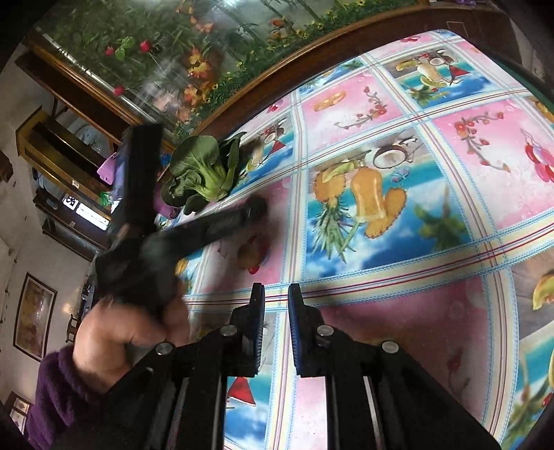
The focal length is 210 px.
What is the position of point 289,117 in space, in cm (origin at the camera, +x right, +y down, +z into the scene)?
(2.3, -18.1, 29.5)

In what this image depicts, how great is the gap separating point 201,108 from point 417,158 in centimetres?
123.2

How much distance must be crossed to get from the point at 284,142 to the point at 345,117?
95mm

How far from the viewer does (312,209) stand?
185 millimetres

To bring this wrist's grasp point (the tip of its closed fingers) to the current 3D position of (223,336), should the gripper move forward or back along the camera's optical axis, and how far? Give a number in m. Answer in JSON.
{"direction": "back", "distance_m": 0.053}

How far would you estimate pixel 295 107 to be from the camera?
0.294 m

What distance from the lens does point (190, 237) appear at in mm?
125

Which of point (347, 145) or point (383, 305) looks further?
point (347, 145)

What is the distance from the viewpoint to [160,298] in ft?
0.422

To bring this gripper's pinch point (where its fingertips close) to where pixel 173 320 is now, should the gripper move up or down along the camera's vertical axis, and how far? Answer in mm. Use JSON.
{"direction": "down", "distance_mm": 26}

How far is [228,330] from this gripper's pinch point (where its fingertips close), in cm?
5.4

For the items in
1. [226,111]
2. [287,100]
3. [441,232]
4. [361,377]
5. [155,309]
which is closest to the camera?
[361,377]

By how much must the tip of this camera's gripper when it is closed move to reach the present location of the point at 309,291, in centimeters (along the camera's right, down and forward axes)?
(2.4, 0.4, 1.8)

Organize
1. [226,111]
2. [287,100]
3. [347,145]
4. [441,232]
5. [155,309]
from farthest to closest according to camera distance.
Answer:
[226,111], [287,100], [347,145], [155,309], [441,232]

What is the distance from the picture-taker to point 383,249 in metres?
0.126

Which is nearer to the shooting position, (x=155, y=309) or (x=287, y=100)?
(x=155, y=309)

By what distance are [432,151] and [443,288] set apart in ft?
0.362

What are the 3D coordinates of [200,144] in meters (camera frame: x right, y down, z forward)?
(-0.108, -0.131, 0.281)

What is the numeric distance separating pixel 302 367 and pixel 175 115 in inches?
56.79

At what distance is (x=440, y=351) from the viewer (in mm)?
74

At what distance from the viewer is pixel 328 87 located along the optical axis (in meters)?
0.260

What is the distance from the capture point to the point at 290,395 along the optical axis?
0.373 ft

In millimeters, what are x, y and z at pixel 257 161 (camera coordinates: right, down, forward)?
(-26, -109, 306)

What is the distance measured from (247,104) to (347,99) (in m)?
0.912

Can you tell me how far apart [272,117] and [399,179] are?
0.267 meters

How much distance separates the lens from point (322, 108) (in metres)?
0.252

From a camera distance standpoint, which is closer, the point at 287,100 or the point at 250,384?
the point at 250,384
